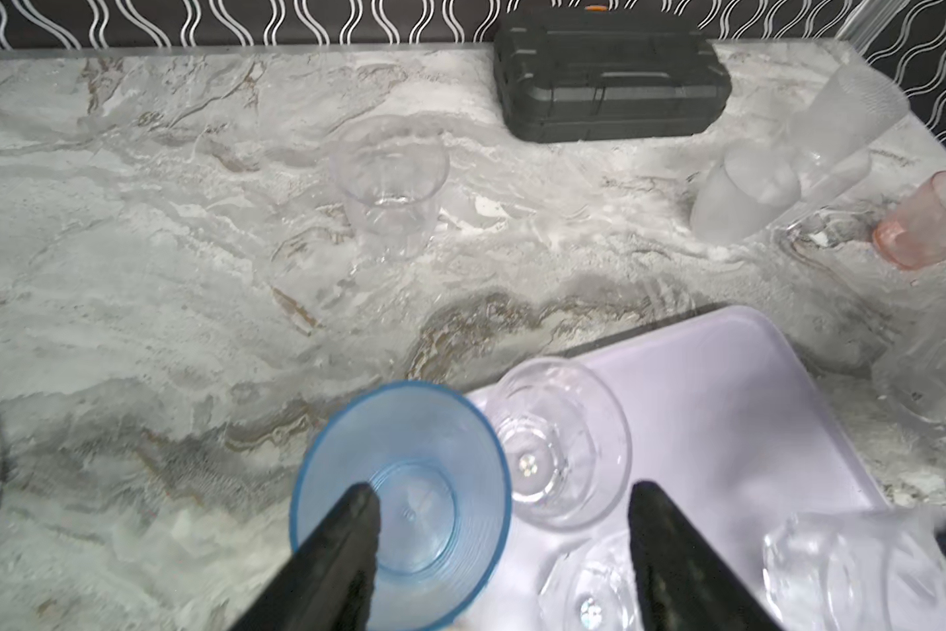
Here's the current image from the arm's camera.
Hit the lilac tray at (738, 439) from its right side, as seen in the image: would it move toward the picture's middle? yes
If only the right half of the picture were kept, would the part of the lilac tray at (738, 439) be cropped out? no
